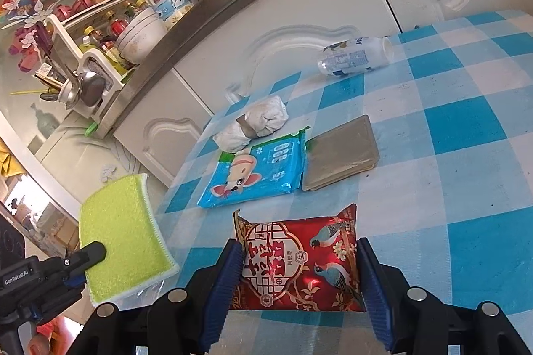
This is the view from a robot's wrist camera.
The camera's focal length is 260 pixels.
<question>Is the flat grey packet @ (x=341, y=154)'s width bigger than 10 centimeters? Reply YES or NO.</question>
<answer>NO</answer>
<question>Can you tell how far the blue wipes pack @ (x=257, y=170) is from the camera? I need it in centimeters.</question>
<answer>Looks like 24.0 centimeters.</answer>
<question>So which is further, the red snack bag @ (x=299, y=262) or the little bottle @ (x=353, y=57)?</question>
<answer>That would be the little bottle.</answer>
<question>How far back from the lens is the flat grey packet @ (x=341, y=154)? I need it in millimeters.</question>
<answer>Estimated at 196 millimeters.</answer>
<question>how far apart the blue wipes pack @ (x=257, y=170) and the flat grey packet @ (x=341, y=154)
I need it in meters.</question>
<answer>That's roughly 0.085 meters.</answer>
